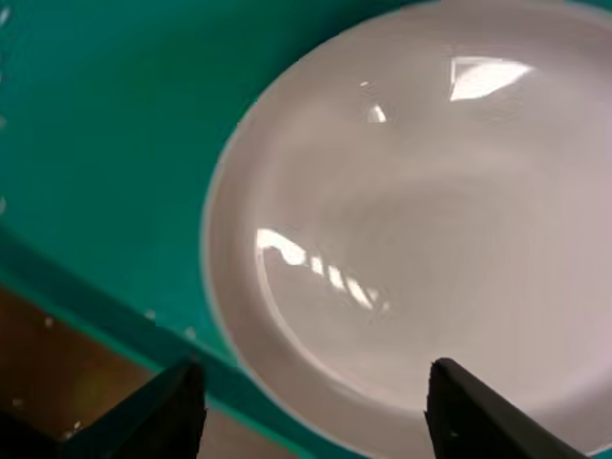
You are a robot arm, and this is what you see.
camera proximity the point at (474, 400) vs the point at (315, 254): The point at (474, 400)
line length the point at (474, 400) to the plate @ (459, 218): 9.8 centimeters
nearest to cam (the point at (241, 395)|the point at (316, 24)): The point at (316, 24)
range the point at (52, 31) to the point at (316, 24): 10.7 centimeters
